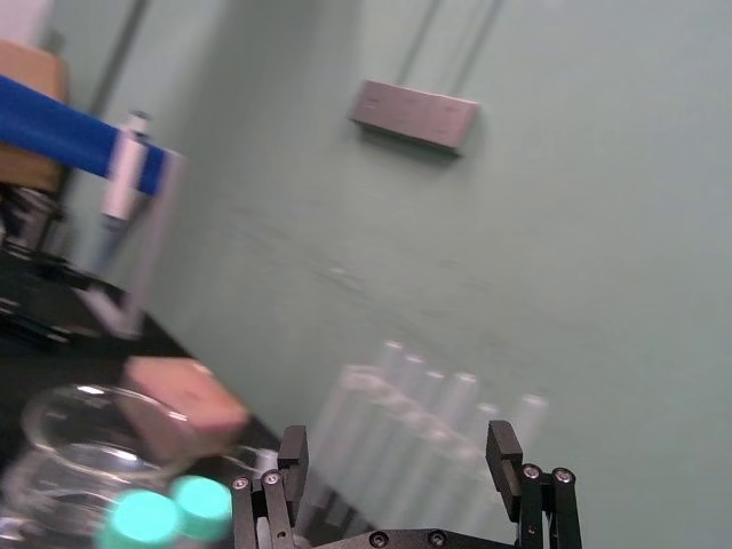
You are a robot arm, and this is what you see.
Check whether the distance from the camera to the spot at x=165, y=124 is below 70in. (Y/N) Y.
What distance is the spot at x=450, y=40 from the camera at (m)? 0.859m.
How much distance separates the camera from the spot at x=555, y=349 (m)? 0.677m.
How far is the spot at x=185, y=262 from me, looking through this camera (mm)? 1186mm.
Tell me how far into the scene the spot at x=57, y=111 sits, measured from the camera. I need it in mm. 533mm.
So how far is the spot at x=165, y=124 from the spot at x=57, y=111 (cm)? 89.4cm.
